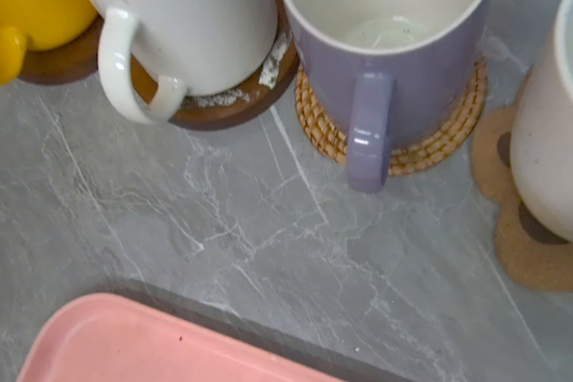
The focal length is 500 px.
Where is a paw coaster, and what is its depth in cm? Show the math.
Location: (537, 265)
Opposite edges: (475, 124), (565, 292)
Apparent span = sqrt((565 - 475)^2 + (292 - 124)^2) = 191 px
True span: about 9.3 cm
Depth = focal length * true span / apparent span = 500 * 9.3 / 191 = 24.3 cm
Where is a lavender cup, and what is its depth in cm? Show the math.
Location: (438, 74)
Opposite edges: (293, 36), (488, 8)
Apparent span = sqrt((488 - 293)^2 + (36 - 8)^2) = 197 px
True span: about 7.5 cm
Depth = focal length * true span / apparent span = 500 * 7.5 / 197 = 19.0 cm
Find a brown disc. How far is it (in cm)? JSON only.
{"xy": [64, 61], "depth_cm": 29.9}
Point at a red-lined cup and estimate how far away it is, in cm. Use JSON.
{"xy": [186, 21], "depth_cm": 22.3}
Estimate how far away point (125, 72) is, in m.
0.22
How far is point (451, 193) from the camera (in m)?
0.26
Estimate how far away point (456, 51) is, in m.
0.20
